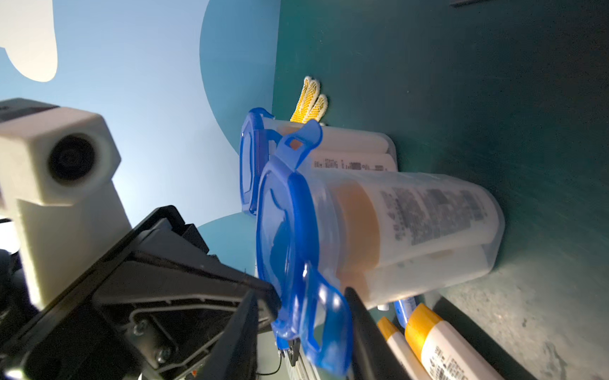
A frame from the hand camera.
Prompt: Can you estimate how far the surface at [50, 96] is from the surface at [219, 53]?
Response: about 15.9 inches

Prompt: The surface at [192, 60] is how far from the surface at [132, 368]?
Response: about 25.6 inches

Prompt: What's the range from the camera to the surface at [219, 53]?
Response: about 24.0 inches

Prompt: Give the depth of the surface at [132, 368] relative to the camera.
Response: about 5.0 inches

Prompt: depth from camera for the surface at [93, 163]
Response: about 3.9 inches

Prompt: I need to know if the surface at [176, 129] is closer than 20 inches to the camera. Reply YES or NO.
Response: NO

